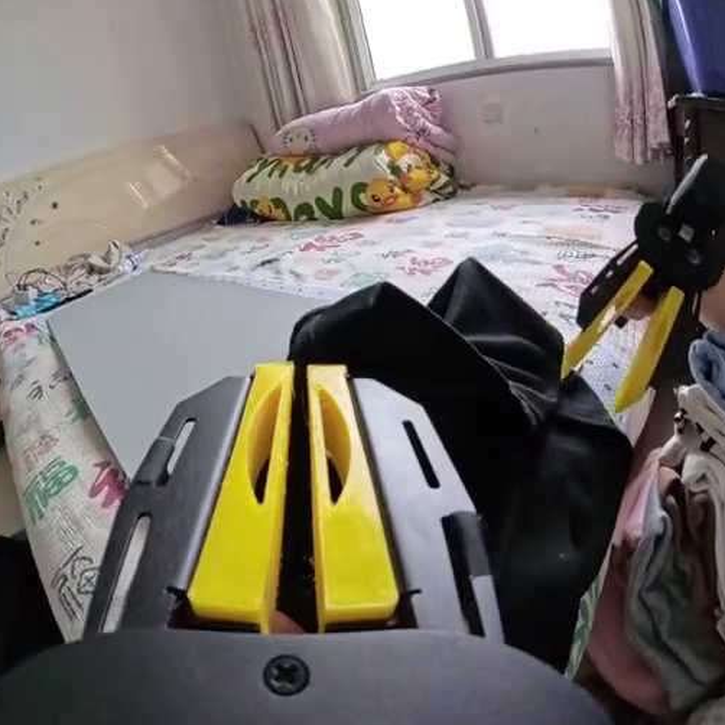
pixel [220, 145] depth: 2.85 m
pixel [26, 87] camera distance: 1.65 m
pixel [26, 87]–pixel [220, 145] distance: 1.56 m
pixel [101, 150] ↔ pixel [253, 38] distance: 1.44 m
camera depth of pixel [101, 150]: 2.18 m
